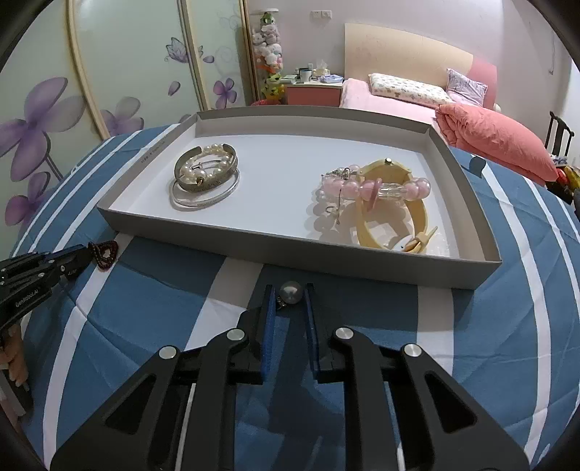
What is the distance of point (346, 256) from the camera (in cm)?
11.3

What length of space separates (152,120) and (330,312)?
4.231 ft

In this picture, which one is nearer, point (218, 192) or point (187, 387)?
point (187, 387)

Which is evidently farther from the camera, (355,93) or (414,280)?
(355,93)

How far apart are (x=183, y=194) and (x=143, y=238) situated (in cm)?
5.8

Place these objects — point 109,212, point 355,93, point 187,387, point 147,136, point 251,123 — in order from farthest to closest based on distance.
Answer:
point 355,93 → point 147,136 → point 251,123 → point 109,212 → point 187,387

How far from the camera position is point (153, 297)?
5.14 inches

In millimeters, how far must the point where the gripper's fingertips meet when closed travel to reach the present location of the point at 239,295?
32

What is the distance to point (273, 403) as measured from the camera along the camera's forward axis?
89 millimetres

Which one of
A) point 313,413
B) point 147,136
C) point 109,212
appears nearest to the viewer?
point 313,413

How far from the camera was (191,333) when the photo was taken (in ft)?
0.38

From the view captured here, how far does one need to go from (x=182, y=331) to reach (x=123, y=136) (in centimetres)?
51.4

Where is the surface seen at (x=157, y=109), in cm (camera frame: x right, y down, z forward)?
(-72.1, -68.8, 92.5)

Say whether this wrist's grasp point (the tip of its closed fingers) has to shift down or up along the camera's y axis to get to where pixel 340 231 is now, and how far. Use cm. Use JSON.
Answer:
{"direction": "up", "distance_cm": 3.9}

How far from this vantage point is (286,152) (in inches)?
9.06

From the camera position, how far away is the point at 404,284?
0.13 meters

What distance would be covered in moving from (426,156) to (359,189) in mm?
155

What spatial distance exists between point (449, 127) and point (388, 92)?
562 millimetres

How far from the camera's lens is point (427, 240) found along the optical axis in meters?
0.12

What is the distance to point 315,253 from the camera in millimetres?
118

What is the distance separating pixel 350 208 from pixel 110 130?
3.576 feet

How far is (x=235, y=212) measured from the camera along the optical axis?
0.18m

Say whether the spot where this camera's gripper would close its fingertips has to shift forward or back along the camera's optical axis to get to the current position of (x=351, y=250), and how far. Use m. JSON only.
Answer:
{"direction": "back", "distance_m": 0.021}

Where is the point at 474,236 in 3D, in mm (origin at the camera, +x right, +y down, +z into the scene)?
(136, 1, 123)

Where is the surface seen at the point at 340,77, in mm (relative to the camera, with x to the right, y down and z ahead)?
(421, -1317, 1493)

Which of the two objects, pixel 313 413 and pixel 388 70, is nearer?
pixel 313 413

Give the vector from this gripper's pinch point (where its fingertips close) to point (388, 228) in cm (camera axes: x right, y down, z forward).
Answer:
(7.1, -4.2, 2.4)
